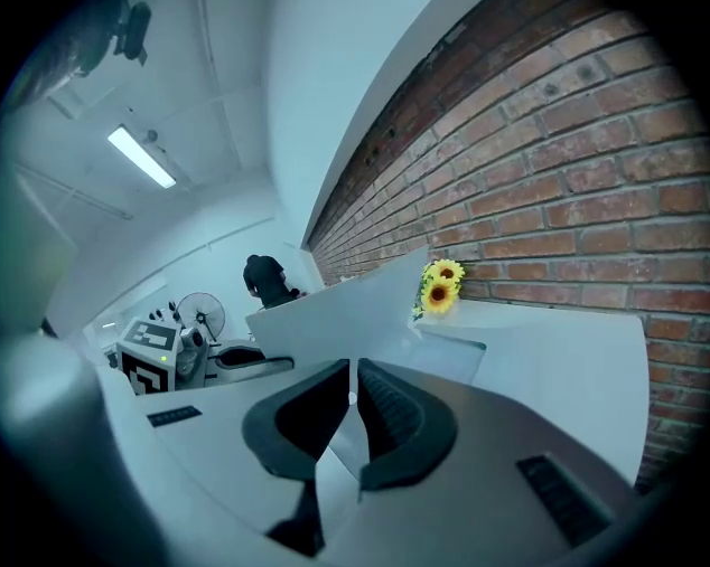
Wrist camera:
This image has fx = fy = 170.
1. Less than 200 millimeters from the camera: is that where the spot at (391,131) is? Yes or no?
No
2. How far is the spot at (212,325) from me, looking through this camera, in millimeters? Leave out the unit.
2285
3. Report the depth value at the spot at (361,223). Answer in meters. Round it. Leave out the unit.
0.94
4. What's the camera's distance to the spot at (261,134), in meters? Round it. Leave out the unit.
1.75
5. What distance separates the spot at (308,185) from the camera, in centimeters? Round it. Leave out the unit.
102
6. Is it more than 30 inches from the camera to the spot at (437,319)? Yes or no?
No
